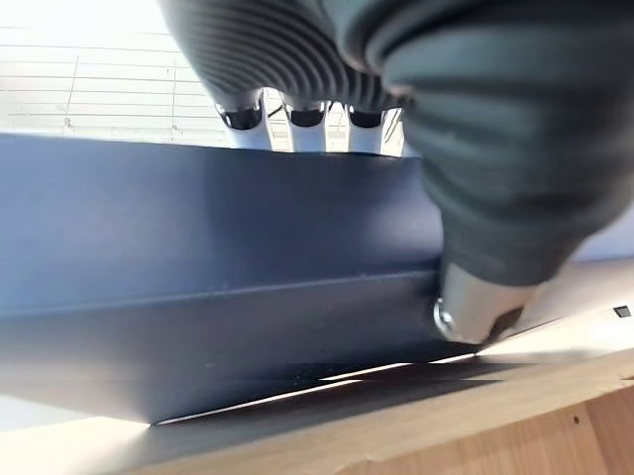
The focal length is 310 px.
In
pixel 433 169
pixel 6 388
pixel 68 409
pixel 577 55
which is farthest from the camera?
pixel 68 409

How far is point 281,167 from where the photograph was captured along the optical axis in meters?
0.096

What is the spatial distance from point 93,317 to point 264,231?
0.140ft

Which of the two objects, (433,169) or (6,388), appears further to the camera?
(6,388)

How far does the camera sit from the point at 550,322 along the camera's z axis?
178 mm

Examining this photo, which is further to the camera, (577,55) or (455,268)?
(455,268)

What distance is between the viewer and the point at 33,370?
0.264 feet

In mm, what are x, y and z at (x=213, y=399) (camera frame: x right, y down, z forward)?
(-50, 65, 141)

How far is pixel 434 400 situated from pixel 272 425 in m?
0.052

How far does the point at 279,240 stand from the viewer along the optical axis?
3.31 inches

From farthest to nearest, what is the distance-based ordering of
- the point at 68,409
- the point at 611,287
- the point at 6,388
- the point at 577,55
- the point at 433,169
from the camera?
the point at 611,287
the point at 68,409
the point at 6,388
the point at 433,169
the point at 577,55

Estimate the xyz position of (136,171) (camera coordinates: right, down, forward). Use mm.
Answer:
(-49, -22, 81)

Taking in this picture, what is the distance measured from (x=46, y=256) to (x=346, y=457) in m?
0.085

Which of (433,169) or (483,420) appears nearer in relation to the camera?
(433,169)

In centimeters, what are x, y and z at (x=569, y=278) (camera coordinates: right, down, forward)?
(9.4, 0.9, 11.9)

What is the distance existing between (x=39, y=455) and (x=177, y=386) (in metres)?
0.044

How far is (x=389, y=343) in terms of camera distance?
13.5 cm

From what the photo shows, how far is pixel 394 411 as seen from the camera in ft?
0.304

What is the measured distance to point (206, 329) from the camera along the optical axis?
88mm

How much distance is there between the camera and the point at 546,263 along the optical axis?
68 mm

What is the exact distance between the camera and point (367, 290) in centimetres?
9.2

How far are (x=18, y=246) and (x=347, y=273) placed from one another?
0.247ft

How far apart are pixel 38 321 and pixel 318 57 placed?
87 mm
